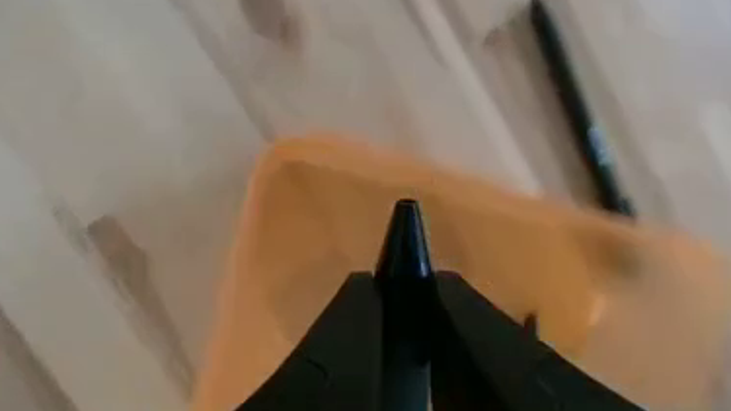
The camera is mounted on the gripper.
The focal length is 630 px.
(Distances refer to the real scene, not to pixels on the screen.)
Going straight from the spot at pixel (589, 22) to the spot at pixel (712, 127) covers 82 mm.
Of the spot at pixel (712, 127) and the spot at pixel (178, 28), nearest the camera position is the spot at pixel (178, 28).
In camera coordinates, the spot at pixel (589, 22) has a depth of 294 mm.
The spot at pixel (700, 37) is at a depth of 306 mm.
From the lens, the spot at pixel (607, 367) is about 310 mm away.
